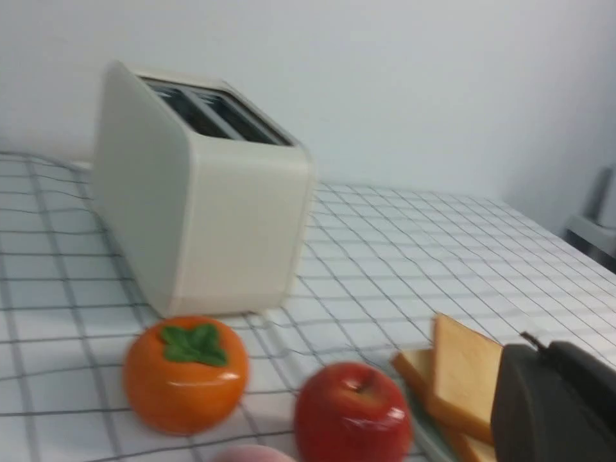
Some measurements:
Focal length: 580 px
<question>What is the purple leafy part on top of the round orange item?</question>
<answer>It is green, not purple.</answer>
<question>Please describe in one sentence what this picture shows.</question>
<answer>A white toaster-like appliance stands on a surface marked with a grid of dark lines, with a tomato-like orange item, a red apple, and slices of bread on a plate in front of it.</answer>
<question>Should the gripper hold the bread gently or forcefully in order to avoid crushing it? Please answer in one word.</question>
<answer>Gently</answer>
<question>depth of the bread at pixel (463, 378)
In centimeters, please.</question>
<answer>about 48.4 cm</answer>
